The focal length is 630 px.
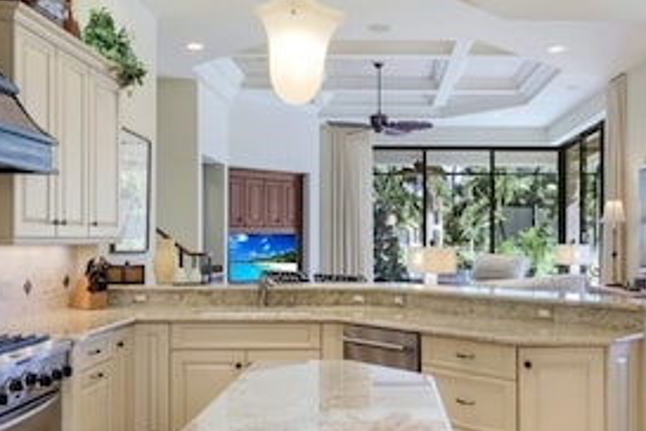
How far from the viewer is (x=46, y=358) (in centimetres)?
295

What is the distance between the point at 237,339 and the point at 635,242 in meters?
4.79

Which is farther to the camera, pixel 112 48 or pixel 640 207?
pixel 640 207

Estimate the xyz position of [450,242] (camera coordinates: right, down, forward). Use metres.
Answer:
(2.28, 0.49, 10.80)

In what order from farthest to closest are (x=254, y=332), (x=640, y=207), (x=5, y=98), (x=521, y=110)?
(x=521, y=110), (x=640, y=207), (x=254, y=332), (x=5, y=98)

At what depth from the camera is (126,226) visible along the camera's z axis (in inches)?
215

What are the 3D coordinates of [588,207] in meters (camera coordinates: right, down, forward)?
(4.09, -0.12, 9.25)

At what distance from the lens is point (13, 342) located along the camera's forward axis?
2934 millimetres

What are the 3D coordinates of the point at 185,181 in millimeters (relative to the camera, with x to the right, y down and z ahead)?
(-1447, -349, 7240)

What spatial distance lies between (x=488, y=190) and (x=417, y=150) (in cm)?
142

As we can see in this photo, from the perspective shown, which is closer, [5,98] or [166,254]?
[5,98]

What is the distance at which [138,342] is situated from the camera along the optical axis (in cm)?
406

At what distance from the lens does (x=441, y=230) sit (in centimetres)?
1076

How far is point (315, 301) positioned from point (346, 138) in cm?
608

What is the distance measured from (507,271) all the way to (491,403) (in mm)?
4743

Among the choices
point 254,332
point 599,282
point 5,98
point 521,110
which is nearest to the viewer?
point 5,98

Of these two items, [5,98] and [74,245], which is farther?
[74,245]

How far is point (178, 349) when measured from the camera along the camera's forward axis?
13.3ft

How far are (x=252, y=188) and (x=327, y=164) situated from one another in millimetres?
1718

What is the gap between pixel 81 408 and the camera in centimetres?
338

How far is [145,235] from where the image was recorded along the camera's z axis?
5.72 meters

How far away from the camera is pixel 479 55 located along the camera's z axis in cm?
721

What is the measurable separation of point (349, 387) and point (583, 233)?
8.54 metres
